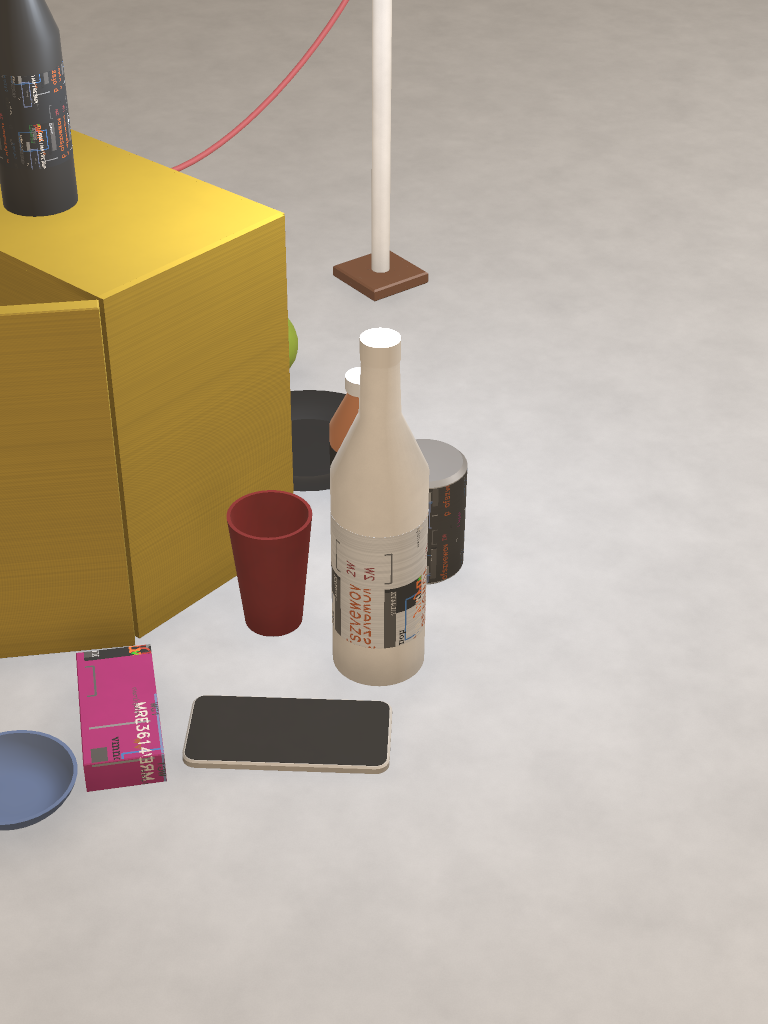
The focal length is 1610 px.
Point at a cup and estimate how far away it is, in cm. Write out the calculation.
Position in the image: (271, 559)
Opposite edges: (269, 490), (269, 636)
Span in pixels = 636 - 490 = 146 px
Physical span ≈ 12.3 cm
Distance = focal length × physical span / span in pixels = 1610 × 12.3 / 146 = 135.6 cm
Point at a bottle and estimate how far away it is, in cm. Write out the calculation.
Position in the image: (379, 529)
Opposite edges: (330, 507), (427, 507)
Span in pixels = 427 - 330 = 97 px
Physical span ≈ 7.4 cm
Distance = focal length × physical span / span in pixels = 1610 × 7.4 / 97 = 122.8 cm
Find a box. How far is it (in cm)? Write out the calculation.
Position in the image: (119, 718)
Opposite edges: (80, 722), (158, 713)
Span in pixels = √((158 - 80)² + (722 - 713)²) = 79 px
Physical span ≈ 5.9 cm
Distance = focal length × physical span / span in pixels = 1610 × 5.9 / 79 = 120.2 cm
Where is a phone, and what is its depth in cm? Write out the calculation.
Position in the image: (288, 734)
Opposite edges: (187, 730), (390, 737)
Span in pixels = √((390 - 187)² + (737 - 730)²) = 203 px
Physical span ≈ 15.8 cm
Distance = focal length × physical span / span in pixels = 1610 × 15.8 / 203 = 125.3 cm
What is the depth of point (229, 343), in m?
1.290
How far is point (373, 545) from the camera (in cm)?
122.0
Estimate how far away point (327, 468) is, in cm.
155.2
